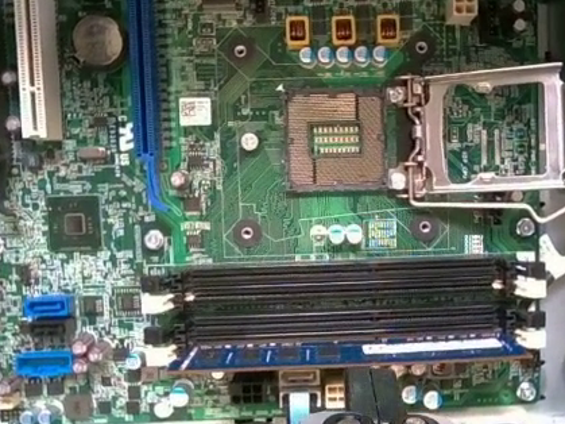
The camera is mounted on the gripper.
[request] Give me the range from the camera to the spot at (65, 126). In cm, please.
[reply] About 23.0 centimeters.
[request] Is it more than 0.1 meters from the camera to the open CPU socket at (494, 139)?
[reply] Yes.
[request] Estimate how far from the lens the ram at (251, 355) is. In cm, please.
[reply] About 20.6 centimeters.
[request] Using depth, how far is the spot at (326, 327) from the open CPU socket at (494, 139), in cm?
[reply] About 10.6 centimeters.
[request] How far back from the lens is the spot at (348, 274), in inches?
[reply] About 8.7 inches.
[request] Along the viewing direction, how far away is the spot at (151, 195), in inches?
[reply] About 8.5 inches.
